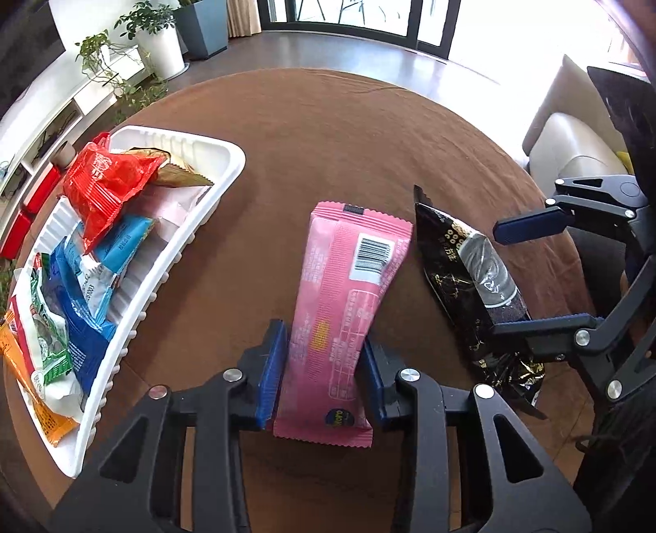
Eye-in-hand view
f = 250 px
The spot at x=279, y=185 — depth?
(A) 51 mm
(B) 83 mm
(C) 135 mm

C

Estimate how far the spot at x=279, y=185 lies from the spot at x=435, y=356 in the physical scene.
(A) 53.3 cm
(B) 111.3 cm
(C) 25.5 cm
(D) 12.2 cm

D

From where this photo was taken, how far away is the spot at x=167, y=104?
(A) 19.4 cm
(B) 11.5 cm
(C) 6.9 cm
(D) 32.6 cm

A

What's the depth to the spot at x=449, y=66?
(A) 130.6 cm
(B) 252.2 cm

A

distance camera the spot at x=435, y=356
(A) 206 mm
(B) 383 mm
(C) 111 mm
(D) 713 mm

C

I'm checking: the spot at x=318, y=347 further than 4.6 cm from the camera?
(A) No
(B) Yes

B

